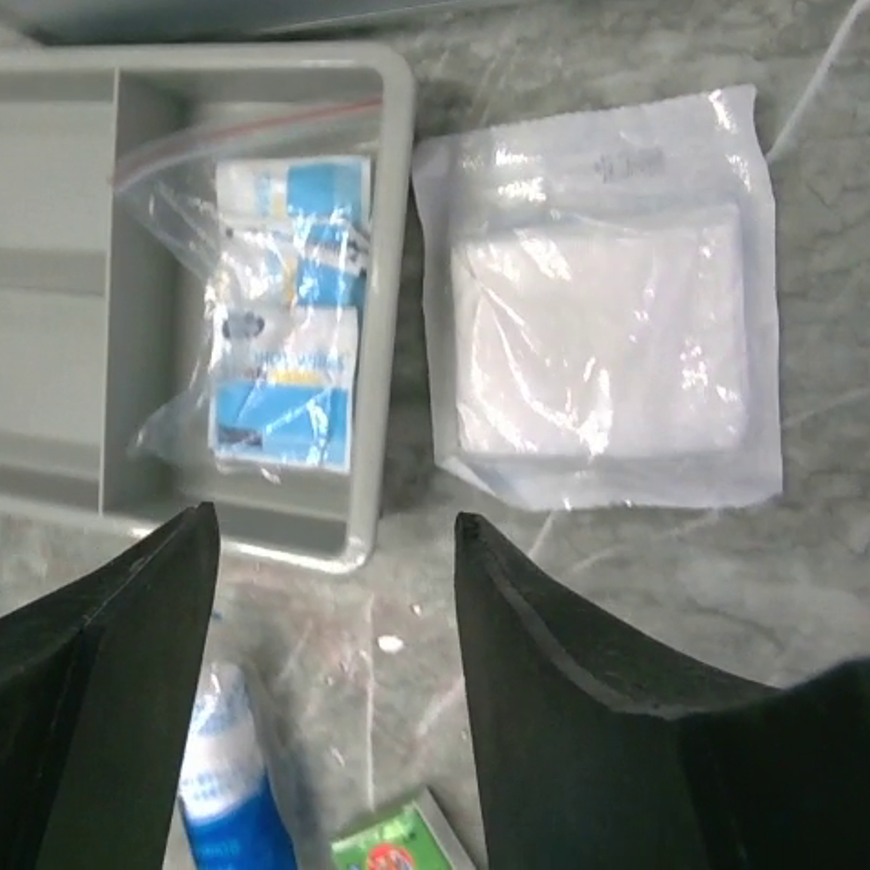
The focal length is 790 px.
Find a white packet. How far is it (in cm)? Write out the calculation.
Position in the image: (595, 212)
Edge pixels: (588, 114), (617, 503)
Apparent span = √((617 − 588)² + (503 − 114)²) = 390 px
Actual span ≈ 11.0 cm
Depth = focal length × actual span / apparent span = 790 × 11.0 / 390 = 22.3 cm
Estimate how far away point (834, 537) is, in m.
0.215
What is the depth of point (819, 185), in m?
0.206
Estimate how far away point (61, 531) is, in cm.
29.3
